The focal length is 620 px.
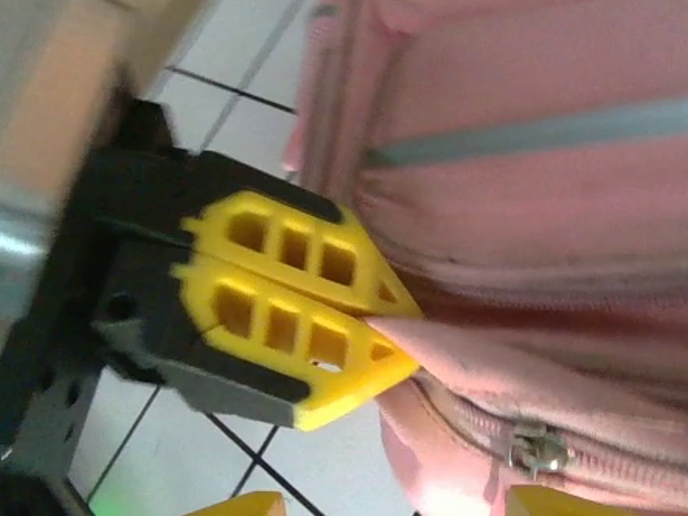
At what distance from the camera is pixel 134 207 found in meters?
0.140

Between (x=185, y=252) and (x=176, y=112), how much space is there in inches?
16.17

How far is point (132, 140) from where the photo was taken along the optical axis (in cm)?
17.6

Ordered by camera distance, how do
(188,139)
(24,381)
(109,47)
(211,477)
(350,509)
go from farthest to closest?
(188,139) > (211,477) > (350,509) > (24,381) > (109,47)

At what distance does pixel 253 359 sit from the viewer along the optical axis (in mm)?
138

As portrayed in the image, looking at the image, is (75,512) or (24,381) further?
(75,512)

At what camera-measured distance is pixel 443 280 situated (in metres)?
0.177

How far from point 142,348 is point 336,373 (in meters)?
0.044

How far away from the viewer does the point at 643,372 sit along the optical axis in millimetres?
151

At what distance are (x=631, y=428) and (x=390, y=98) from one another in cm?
14.9

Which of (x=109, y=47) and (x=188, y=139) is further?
(x=188, y=139)

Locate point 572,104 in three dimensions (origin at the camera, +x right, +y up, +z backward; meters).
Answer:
(0.074, 0.049, -0.196)

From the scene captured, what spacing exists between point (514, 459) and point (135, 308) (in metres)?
0.093

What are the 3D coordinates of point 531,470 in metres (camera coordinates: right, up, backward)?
(0.043, -0.049, -0.137)

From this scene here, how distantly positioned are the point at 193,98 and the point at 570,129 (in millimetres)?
392

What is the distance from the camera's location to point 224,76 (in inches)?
19.97

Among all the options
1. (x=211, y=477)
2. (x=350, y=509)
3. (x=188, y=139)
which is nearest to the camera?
(x=350, y=509)

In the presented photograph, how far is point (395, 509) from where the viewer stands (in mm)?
292

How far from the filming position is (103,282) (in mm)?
140

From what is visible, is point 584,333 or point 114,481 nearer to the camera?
point 584,333

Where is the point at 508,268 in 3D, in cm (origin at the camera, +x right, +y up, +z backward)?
(4.7, -0.3, -17.1)

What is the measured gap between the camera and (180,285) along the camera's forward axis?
13.9cm

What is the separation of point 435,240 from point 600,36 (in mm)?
99
